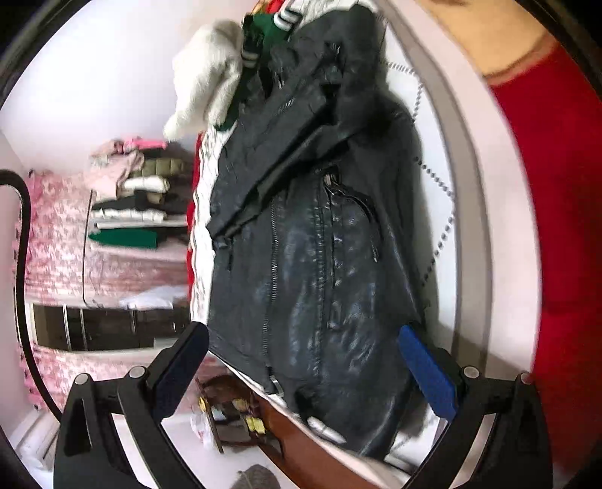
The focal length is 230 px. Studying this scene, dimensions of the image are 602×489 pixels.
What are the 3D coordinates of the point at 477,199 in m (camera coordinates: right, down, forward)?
(0.098, -0.031, 0.097)

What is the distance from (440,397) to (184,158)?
2423mm

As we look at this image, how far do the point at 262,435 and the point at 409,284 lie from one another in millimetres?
2206

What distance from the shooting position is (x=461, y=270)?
0.107 metres

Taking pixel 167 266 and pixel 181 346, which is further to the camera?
pixel 167 266

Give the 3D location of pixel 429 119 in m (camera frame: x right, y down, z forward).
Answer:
(0.087, -0.090, 0.116)

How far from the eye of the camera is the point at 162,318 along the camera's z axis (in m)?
2.239

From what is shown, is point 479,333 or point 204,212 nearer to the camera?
point 479,333

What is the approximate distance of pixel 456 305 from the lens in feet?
0.356

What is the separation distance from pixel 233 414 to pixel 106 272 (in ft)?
5.884

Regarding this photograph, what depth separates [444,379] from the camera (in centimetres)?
6.2

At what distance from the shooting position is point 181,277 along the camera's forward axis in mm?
1829

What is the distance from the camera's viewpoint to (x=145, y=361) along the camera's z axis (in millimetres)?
1635

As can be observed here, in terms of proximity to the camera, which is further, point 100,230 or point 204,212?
point 100,230

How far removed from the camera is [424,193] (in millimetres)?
127

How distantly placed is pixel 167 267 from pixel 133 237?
0.407 metres

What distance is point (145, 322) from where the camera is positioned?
7.063ft

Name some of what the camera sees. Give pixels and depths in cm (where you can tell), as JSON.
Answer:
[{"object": "bed", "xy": [466, 210], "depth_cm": 10.3}, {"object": "black leather jacket", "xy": [319, 233]}]
